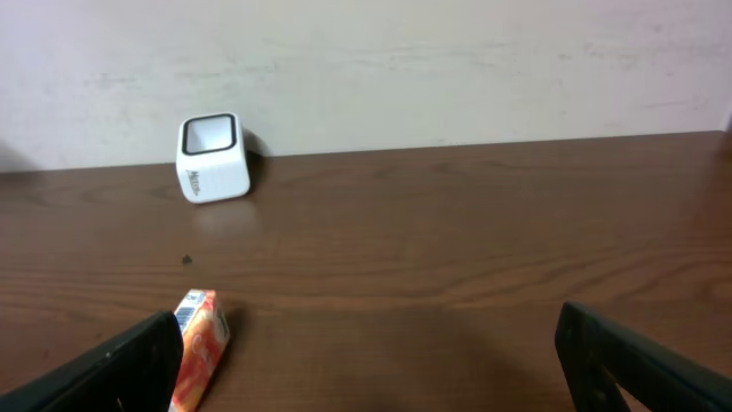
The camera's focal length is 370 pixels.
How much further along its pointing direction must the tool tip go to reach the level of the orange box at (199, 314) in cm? 12.9 cm
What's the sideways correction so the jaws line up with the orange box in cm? Left: 11.4 cm
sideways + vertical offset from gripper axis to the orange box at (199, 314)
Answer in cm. Left: 11.4 cm, down: 10.4 cm
